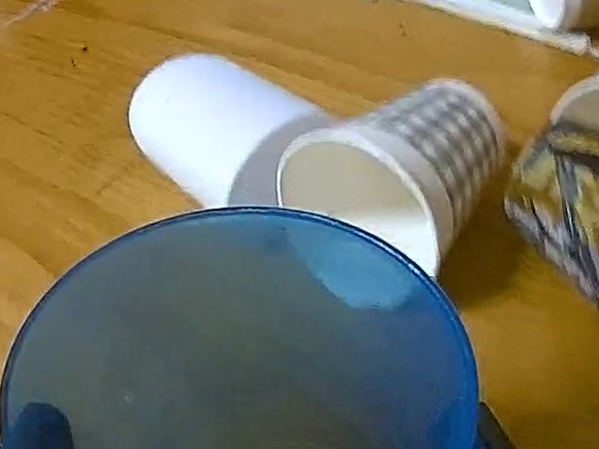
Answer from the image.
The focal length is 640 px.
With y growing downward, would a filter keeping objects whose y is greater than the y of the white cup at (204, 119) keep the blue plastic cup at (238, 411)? Yes.
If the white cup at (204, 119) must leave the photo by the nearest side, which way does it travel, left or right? Left.
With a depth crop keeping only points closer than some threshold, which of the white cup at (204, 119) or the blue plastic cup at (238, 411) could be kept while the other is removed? The blue plastic cup.
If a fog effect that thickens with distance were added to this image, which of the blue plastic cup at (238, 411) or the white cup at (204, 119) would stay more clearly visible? The blue plastic cup.
